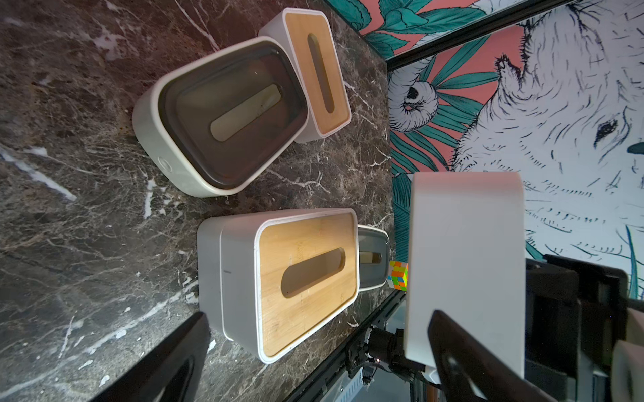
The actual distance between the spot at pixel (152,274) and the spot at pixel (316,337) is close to 31.7 centimetres.
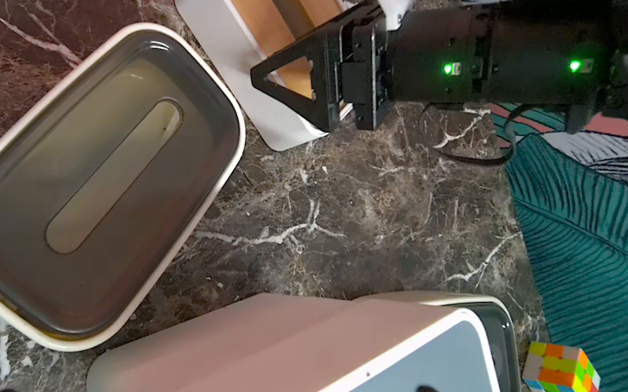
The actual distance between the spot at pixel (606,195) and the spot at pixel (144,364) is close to 68.7 centimetres.
